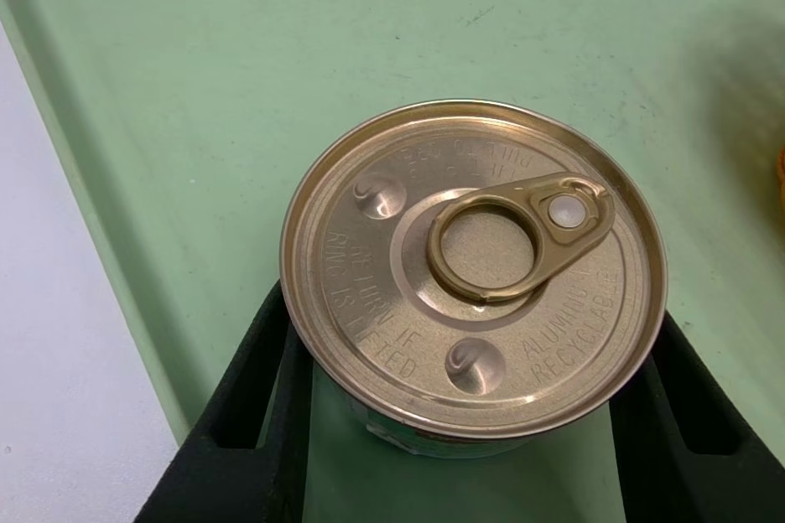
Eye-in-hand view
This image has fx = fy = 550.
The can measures 0.067 m across.
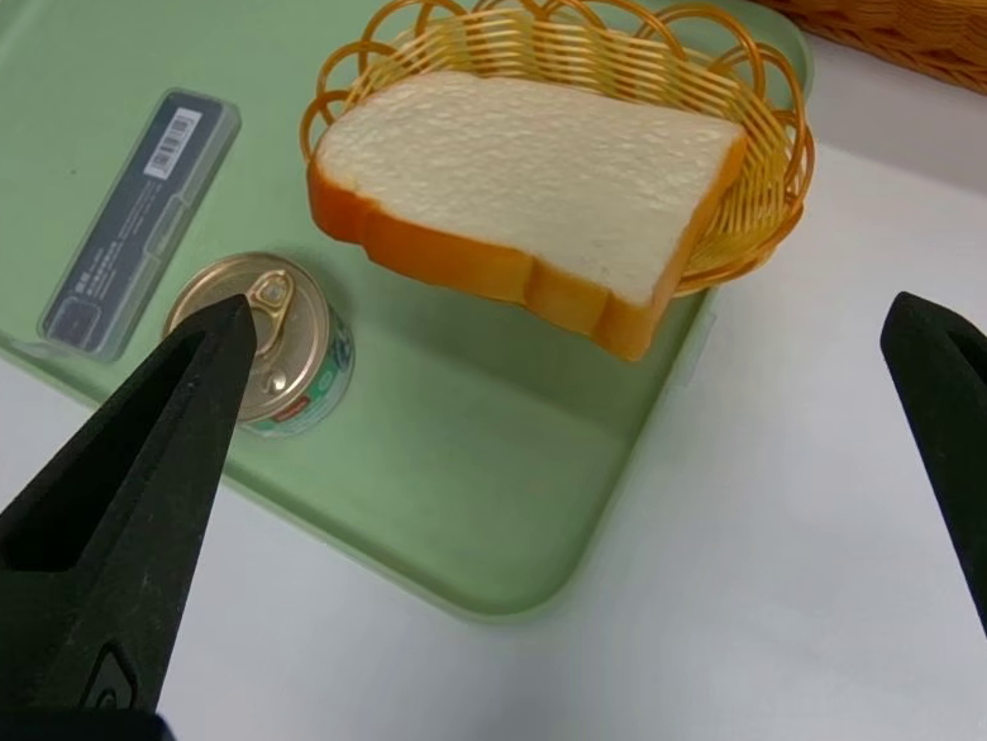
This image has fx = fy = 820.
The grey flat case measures 0.037 m across.
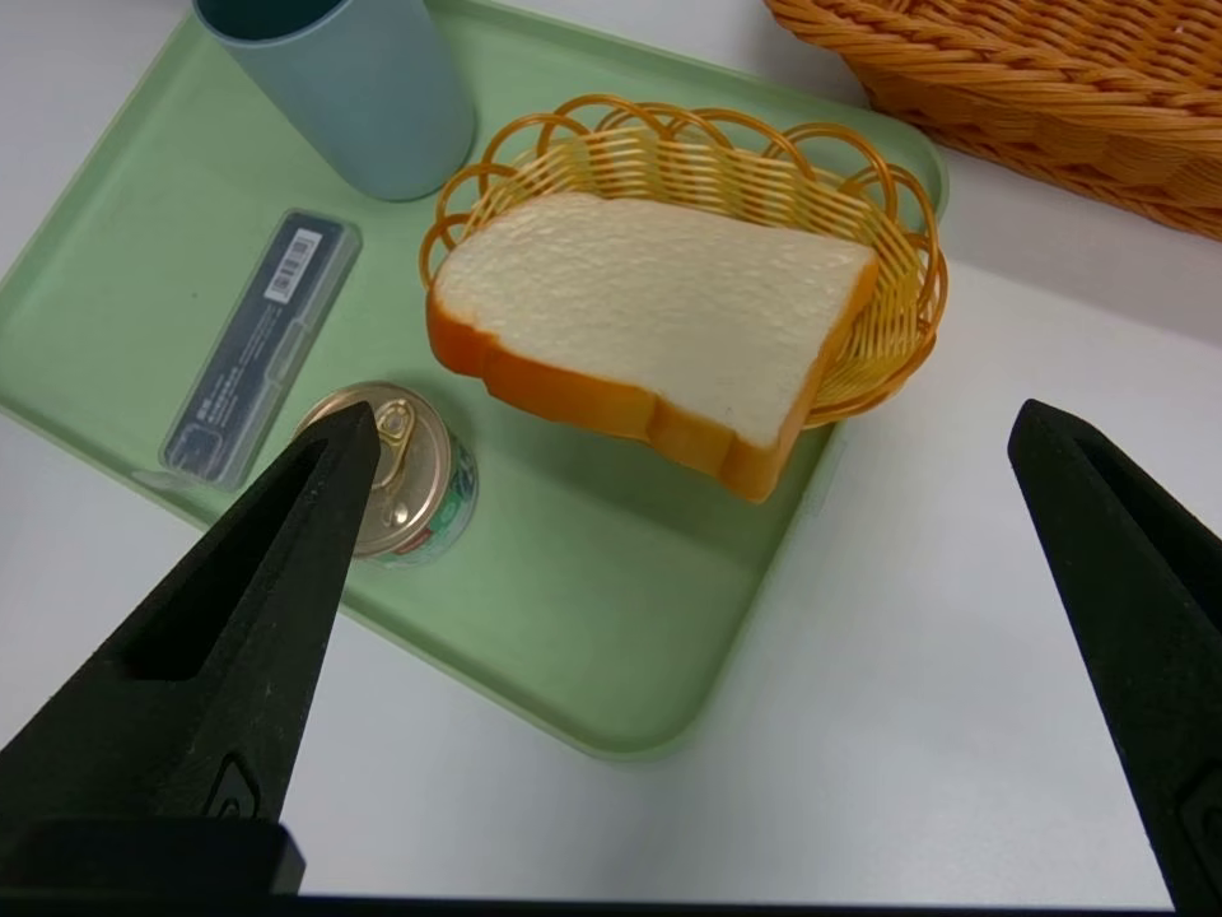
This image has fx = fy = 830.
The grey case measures 0.037 m across.
